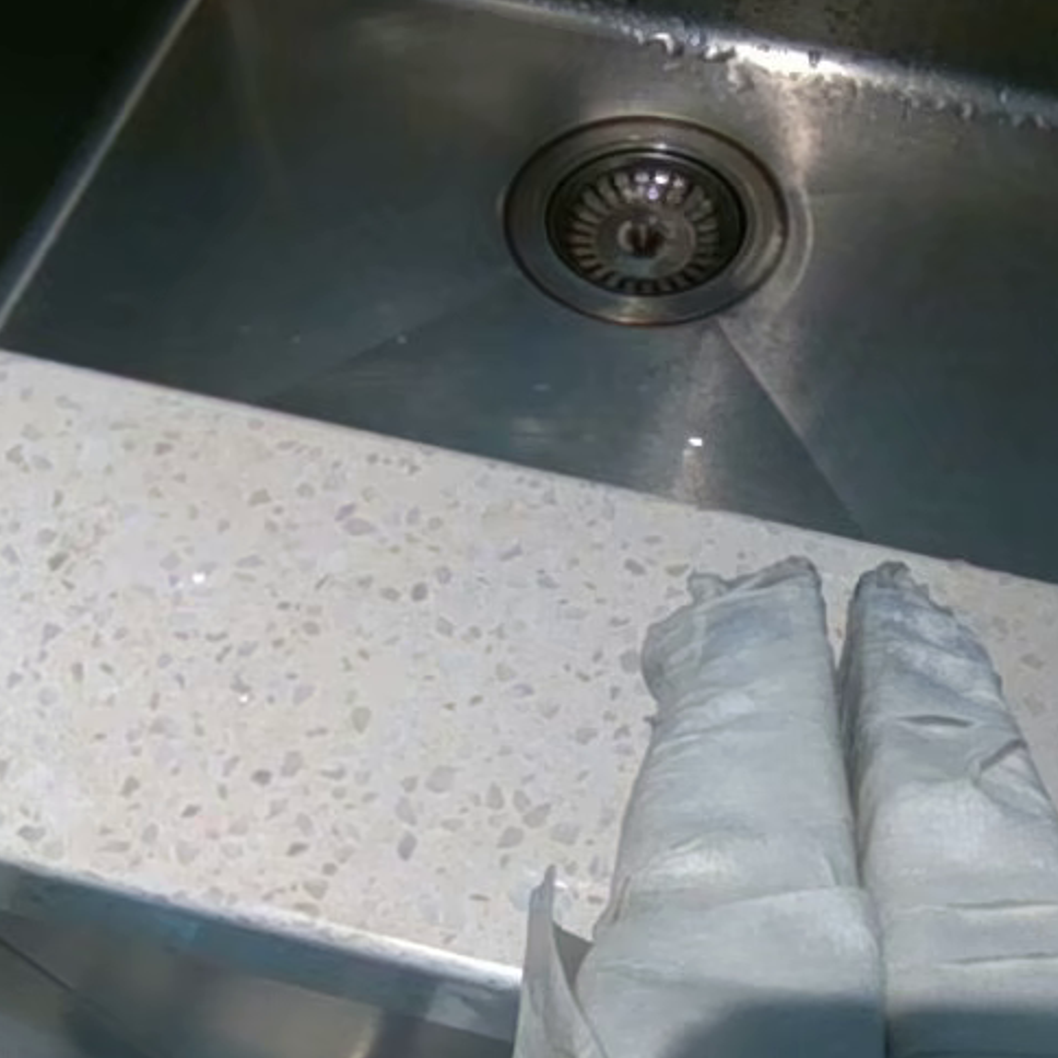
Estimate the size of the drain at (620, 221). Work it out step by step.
True size ≈ 11.9 cm
Edge pixels: (506, 221), (783, 221)
Apparent size = 783 - 506 = 277 px
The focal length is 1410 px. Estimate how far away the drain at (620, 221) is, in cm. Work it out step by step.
Depth = focal length * true size / apparent size = 1410 * 11.9 / 277 = 60.6 cm
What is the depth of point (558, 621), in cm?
27.2
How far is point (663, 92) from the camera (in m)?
0.64
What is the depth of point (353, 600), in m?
0.27
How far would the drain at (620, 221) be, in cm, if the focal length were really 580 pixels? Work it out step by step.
Depth = focal length * true size / apparent size = 580 * 11.9 / 277 = 24.9 cm
